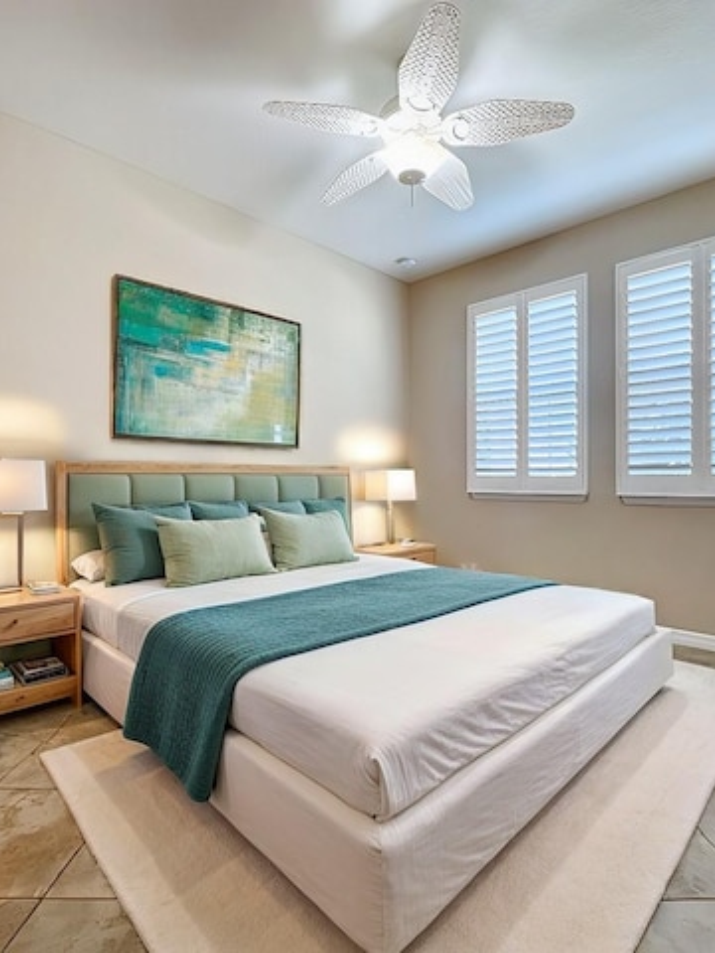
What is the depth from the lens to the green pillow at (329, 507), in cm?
397.1
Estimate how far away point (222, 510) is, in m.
3.33
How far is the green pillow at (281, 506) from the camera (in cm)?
374.0
